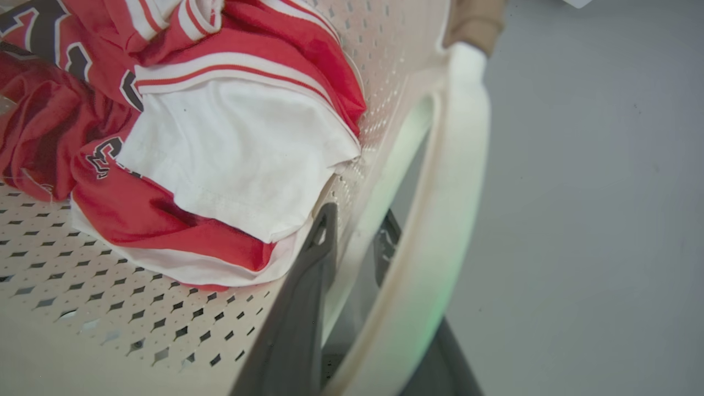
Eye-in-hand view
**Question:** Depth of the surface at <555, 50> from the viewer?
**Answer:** I'd say 38.9 cm.

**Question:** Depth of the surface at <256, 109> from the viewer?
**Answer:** I'd say 19.1 cm.

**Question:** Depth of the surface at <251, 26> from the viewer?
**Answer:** I'd say 20.2 cm.

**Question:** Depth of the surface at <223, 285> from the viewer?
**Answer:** I'd say 20.4 cm.

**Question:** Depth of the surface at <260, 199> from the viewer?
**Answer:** I'd say 20.2 cm.

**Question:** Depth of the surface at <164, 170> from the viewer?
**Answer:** I'd say 19.7 cm.

